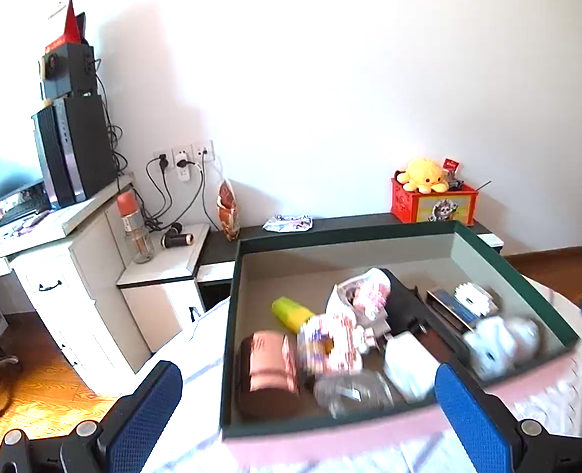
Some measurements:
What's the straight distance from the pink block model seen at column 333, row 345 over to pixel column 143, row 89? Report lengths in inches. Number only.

48.5

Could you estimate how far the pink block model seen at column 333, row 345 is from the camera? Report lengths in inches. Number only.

8.8

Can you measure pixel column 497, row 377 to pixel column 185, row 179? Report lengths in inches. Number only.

48.5

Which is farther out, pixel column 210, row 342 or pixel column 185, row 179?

pixel column 185, row 179

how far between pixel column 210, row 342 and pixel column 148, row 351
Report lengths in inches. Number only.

40.0

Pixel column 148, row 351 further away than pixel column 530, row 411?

Yes

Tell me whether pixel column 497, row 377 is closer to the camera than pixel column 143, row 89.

Yes

